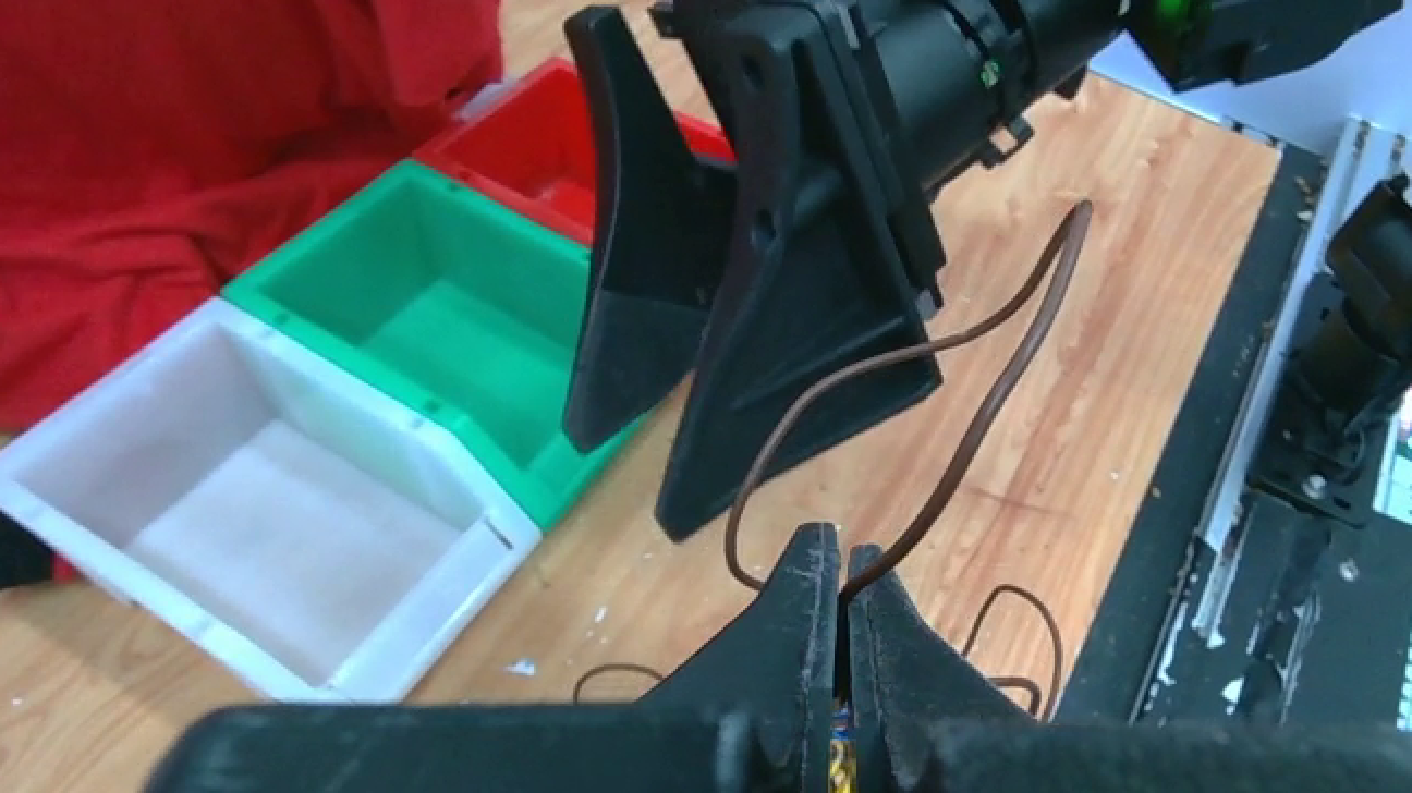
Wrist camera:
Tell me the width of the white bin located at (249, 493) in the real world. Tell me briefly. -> Something like 125 mm.
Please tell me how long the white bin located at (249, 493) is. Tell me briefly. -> Around 186 mm, longest side.
